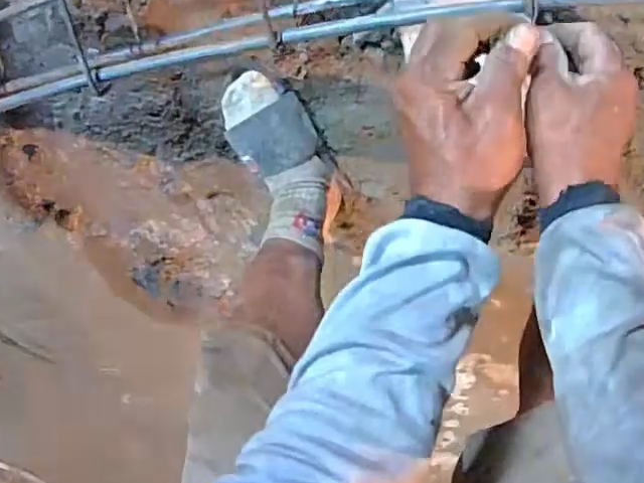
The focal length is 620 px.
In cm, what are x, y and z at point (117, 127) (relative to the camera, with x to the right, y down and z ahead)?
(-29.6, -15.8, 84.4)

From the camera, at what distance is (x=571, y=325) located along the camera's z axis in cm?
32.4

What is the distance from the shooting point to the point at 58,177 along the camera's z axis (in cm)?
93.1

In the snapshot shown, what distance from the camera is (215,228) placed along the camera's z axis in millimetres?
954

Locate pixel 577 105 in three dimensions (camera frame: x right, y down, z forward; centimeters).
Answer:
(14.5, -7.8, 32.7)

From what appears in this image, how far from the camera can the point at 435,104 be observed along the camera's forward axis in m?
0.31

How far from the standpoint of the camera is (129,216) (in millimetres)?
973

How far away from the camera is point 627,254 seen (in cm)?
30.2

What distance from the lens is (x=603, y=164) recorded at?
325mm

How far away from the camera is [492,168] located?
1.025 ft

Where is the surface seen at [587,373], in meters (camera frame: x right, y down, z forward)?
(0.141, 0.073, 0.307)

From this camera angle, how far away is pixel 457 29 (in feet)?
1.04
